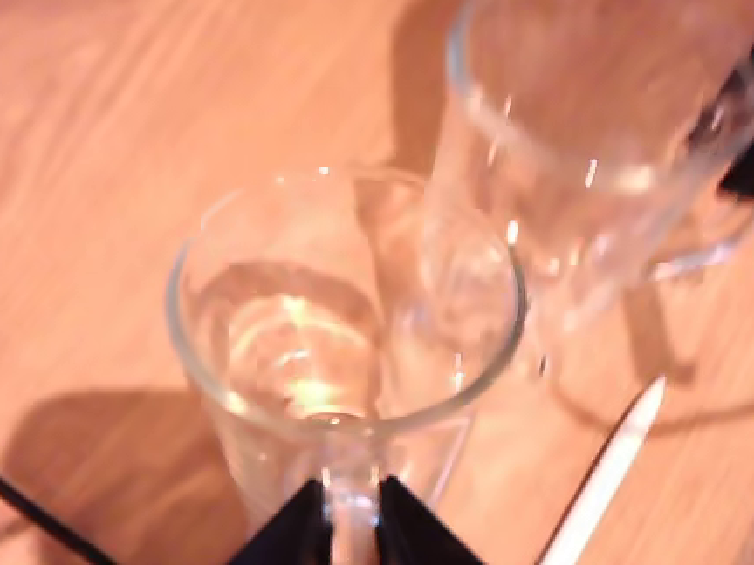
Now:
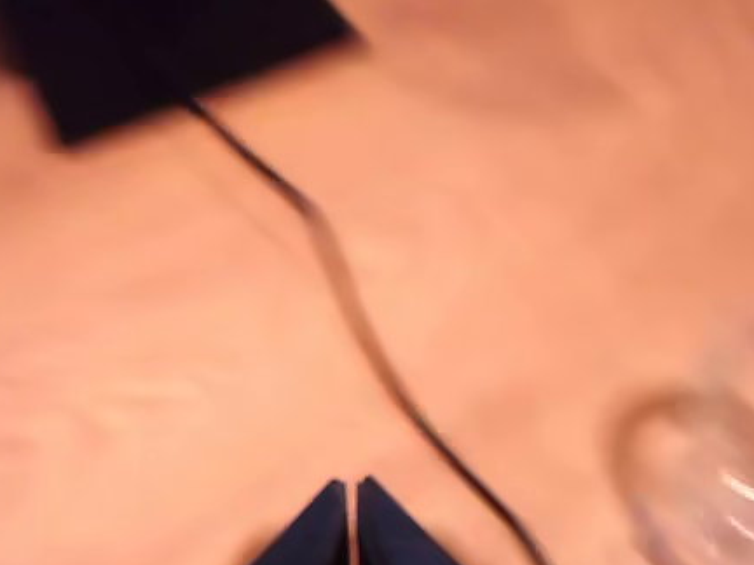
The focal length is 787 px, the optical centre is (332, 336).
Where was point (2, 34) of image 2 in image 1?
out of view
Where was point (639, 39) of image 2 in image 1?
out of view
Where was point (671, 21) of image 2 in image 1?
out of view
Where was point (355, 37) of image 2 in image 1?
out of view
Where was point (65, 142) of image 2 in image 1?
out of view
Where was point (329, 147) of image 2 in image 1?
out of view
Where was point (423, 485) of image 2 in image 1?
out of view
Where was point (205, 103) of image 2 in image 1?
out of view
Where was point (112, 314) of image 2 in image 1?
out of view
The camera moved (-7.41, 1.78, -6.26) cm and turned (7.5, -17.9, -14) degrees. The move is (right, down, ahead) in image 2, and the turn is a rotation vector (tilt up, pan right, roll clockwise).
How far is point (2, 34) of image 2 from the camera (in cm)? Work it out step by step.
In image 1: out of view, so can't triangulate
Depth by eye ≈ 47.0 cm
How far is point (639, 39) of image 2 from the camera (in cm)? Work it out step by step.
In image 1: out of view, so can't triangulate
Depth by eye ≈ 43.3 cm
